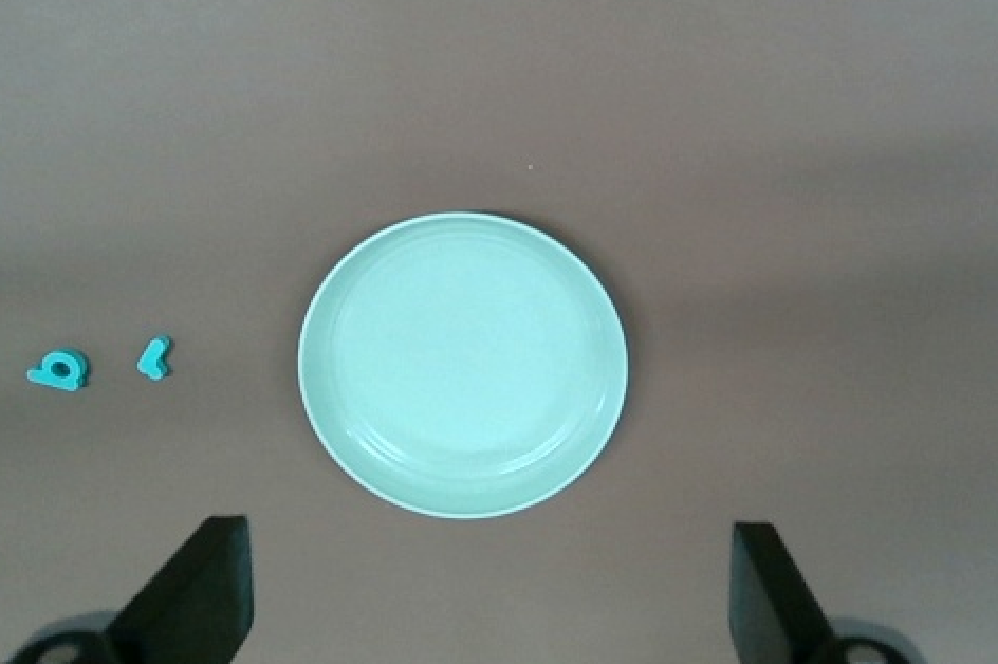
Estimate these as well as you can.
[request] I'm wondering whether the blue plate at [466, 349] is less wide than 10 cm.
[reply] nope
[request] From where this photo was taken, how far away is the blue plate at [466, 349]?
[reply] It's 51.4 cm away.
